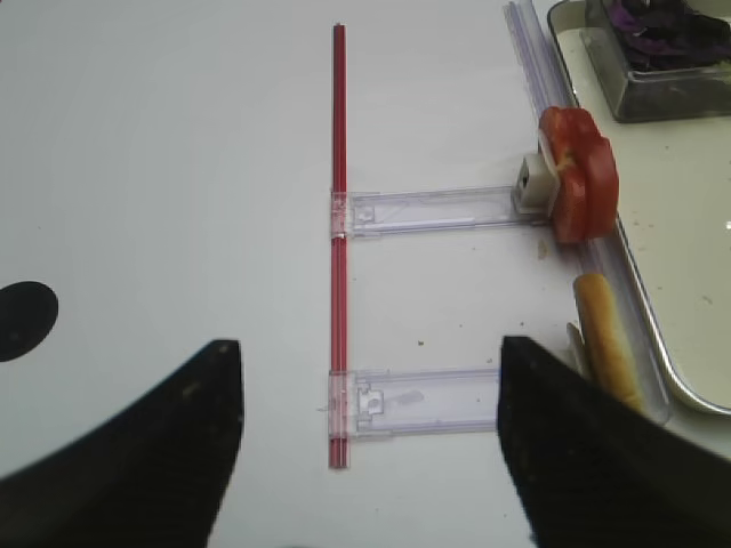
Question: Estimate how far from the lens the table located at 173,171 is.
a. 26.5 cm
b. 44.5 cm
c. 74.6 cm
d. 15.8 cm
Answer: b.

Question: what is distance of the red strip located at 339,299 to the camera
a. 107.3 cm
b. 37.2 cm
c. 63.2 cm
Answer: b.

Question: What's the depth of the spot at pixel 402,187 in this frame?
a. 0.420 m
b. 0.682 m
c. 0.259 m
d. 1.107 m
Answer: a.

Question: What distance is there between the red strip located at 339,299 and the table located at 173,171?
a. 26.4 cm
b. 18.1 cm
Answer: b.

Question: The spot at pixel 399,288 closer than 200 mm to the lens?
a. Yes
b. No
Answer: b.

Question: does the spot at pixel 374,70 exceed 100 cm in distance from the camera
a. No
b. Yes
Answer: a.

